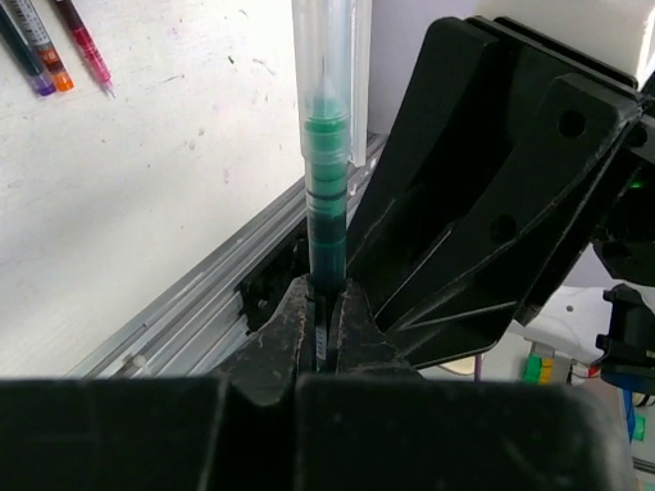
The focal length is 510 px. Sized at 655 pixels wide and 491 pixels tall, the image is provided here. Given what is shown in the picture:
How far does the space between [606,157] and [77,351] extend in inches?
13.77

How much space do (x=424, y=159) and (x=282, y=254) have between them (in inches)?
16.54

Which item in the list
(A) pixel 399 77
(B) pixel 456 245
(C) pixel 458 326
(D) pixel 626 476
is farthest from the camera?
(A) pixel 399 77

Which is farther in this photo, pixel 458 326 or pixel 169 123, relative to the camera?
pixel 169 123

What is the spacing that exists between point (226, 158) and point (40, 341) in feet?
0.699

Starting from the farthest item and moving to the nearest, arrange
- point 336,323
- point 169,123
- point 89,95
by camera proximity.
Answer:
point 169,123, point 89,95, point 336,323

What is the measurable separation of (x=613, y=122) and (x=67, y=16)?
0.307 metres

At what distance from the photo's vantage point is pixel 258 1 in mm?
462

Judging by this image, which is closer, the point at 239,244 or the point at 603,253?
the point at 603,253

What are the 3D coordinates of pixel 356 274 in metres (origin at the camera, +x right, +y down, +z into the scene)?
(0.010, 0.009, 0.161)

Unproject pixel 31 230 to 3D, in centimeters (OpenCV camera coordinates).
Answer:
(-17.9, -1.0, 31.2)

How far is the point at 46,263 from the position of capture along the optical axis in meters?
0.324

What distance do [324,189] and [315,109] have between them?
2.0cm

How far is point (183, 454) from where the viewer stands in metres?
0.039

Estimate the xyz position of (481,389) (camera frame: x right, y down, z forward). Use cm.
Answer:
(1.0, 1.0, 3.4)

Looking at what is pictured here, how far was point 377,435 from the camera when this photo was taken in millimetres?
32

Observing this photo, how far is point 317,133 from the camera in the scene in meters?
0.107

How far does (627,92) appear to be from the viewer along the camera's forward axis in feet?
0.405

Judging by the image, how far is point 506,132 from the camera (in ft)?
0.492

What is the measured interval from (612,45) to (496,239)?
2.32 inches

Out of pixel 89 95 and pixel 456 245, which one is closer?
pixel 456 245

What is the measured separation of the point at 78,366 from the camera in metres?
0.360

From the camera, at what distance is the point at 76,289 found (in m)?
0.346
